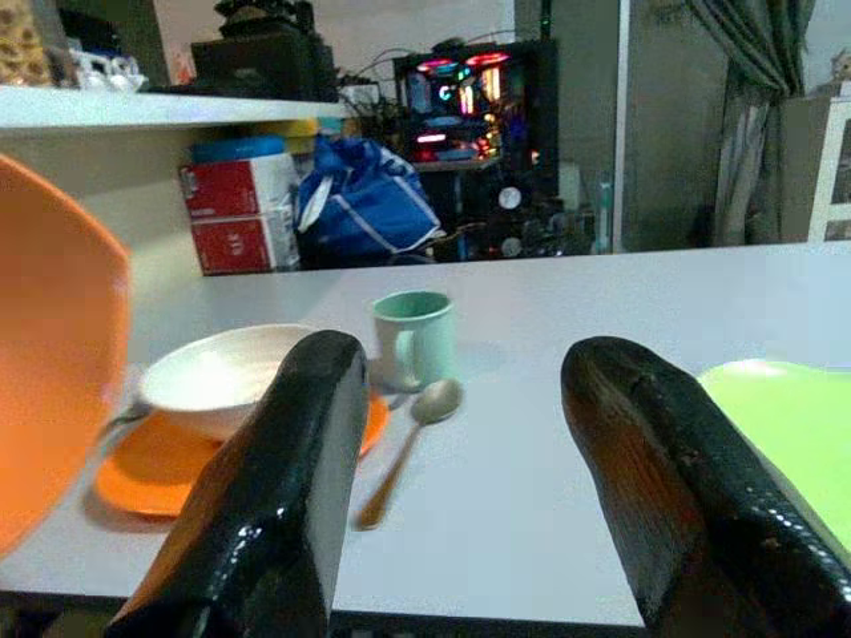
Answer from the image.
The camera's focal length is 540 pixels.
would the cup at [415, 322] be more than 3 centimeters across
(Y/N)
Y

